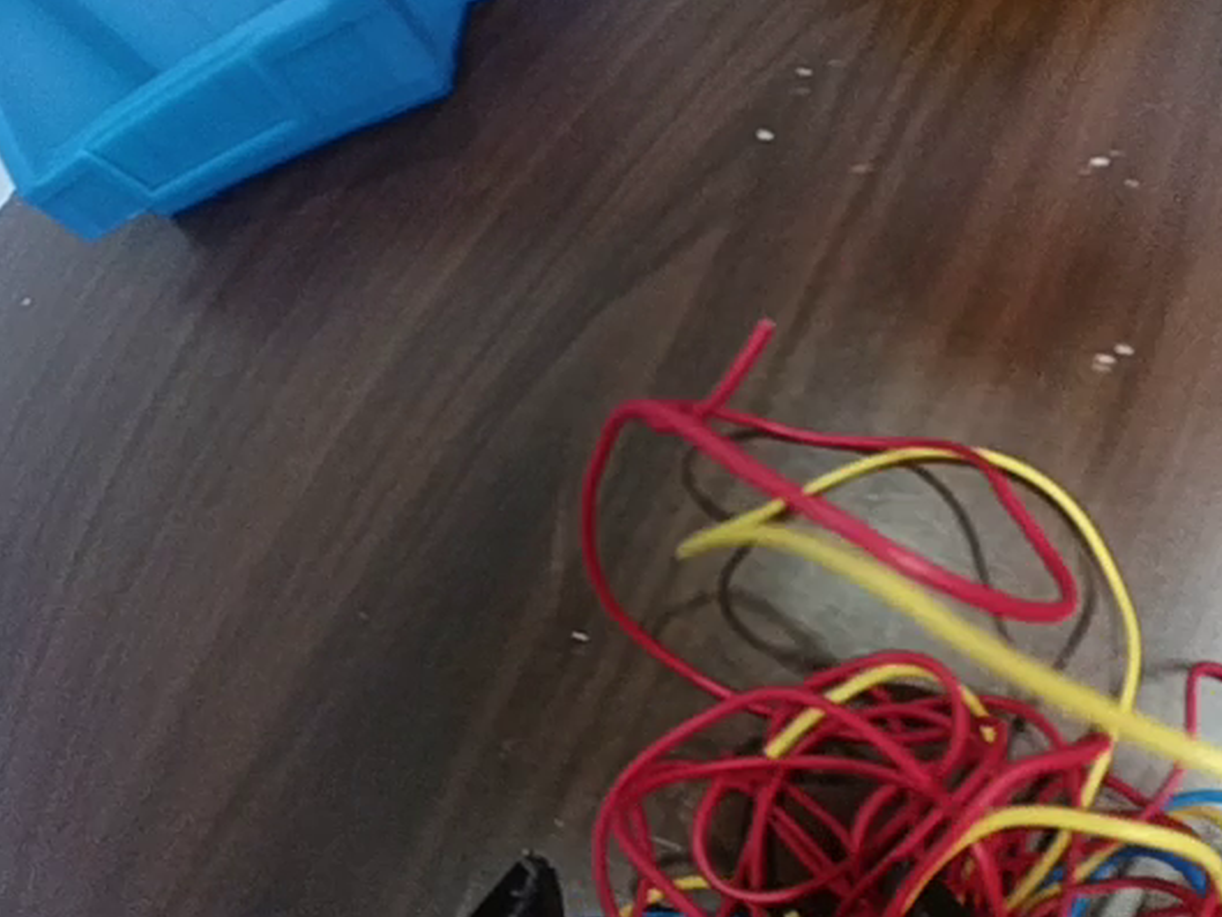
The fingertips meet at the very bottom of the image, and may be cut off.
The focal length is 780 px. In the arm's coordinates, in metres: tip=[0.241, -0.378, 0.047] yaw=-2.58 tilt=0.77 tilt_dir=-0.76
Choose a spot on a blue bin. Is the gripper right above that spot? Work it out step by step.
Blue bin: at (151, 58)
Spot straight below the gripper: (758, 870)
Error right in the picture ≈ -0.214 m
Error up in the picture ≈ 0.240 m
Picture right, in the arm's axes = (cos(yaw), sin(yaw)) = (cos(-2.58), sin(-2.58)) = (-0.846, -0.533)
Picture up, in the arm's axes = (-sin(yaw), cos(yaw)) = (0.533, -0.846)
Move = error right × picture right + error up × picture up = -0.214 × (-0.846, -0.533) + 0.240 × (0.533, -0.846) = (0.309, -0.089) m
Target = tip + move = (0.241, -0.378) + (0.309, -0.089) = (0.550, -0.467) m
Length of the move = √(0.309² + (-0.089)²) = 0.322 m
Lined up (within 0.02 m)? 0.322 ≥ 0.02, so no
